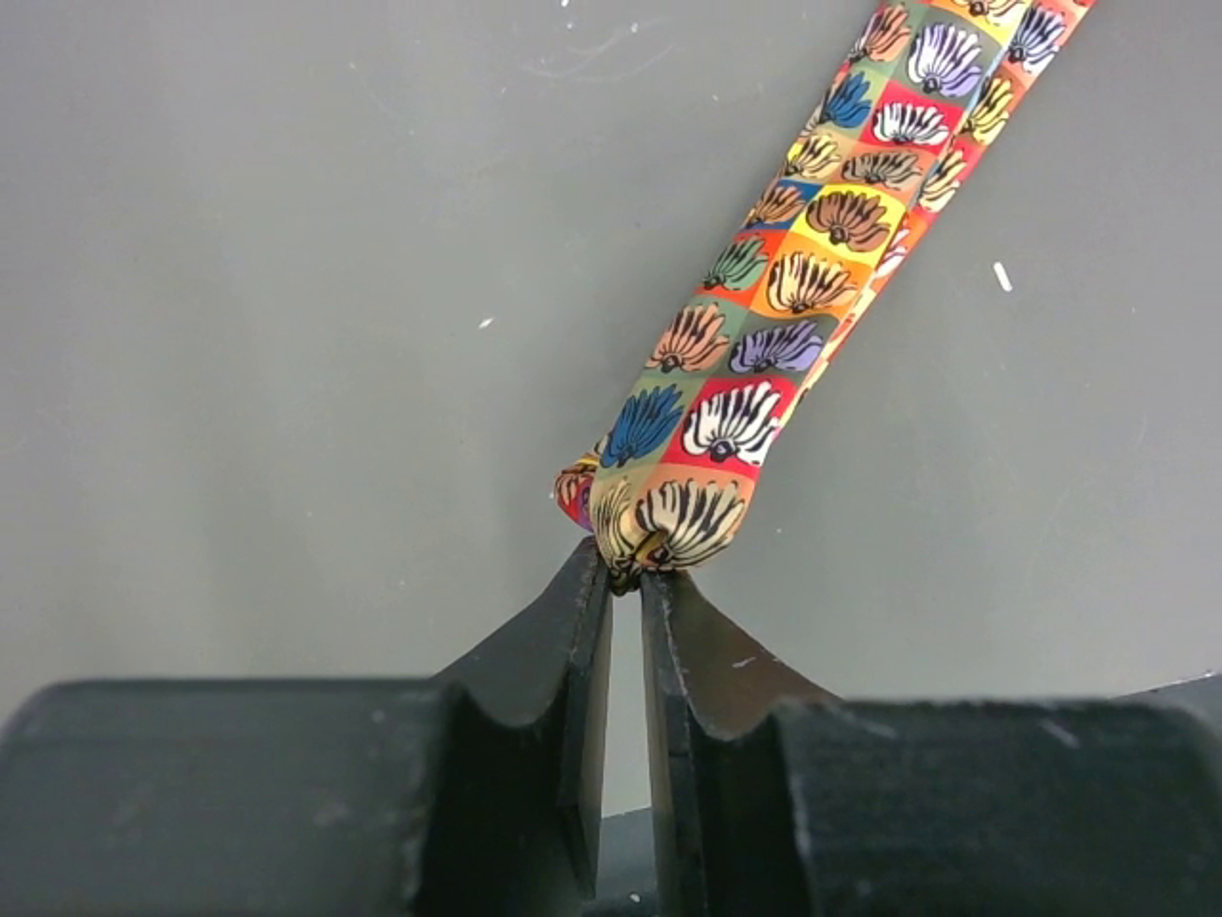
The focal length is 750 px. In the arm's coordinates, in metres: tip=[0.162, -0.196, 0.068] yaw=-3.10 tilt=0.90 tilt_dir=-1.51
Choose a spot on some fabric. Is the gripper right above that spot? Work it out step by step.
Fabric: at (936, 75)
Spot straight below the gripper: (622, 537)
Offset right in the image ~ 0.076 m
Offset up in the image ~ 0.110 m
Image right, in the arm's axes = (cos(yaw), sin(yaw)) = (cos(-3.10), sin(-3.10)) = (-0.999, -0.042)
Image up, in the arm's axes = (-sin(yaw), cos(yaw)) = (0.042, -0.999)
Move = offset right * image right + offset up * image up = 0.076 * (-0.999, -0.042) + 0.110 * (0.042, -0.999) = (-0.071, -0.113) m
New position = tip + move = (0.162, -0.196) + (-0.071, -0.113) = (0.091, -0.309) m
Length of the move = sqrt((-0.071)**2 + (-0.113)**2) = 0.133 m
Lined up (within 0.02 m)? 0.133 >= 0.02, so no
